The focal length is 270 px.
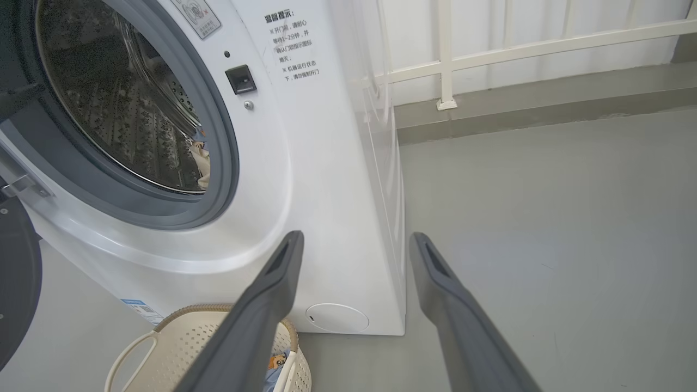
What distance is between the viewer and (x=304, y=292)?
40.7 centimetres

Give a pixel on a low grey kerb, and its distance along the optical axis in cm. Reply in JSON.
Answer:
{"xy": [544, 105], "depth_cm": 83.5}

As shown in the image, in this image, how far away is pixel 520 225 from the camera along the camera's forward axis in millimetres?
597

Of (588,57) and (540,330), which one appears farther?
(588,57)

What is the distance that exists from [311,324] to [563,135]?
904 millimetres

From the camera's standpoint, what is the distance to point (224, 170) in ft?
0.998

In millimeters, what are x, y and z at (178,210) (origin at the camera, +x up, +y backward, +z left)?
(-22, -370, 241)

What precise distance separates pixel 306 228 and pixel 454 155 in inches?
27.94

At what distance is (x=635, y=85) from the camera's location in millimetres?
795

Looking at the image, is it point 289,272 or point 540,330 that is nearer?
point 289,272

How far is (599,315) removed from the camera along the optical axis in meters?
0.417

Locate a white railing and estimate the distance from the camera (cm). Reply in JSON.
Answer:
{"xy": [523, 48], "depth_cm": 83.6}

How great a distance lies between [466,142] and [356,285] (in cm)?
74.4

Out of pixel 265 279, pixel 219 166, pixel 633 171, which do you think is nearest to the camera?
pixel 265 279

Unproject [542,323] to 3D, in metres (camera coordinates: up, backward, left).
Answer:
(-0.215, -0.434, -0.322)

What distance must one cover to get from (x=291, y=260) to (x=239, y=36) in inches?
8.25

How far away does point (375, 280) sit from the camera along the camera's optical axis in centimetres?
36.5

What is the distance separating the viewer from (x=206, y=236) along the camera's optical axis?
1.273ft

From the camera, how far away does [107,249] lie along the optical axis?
0.425m
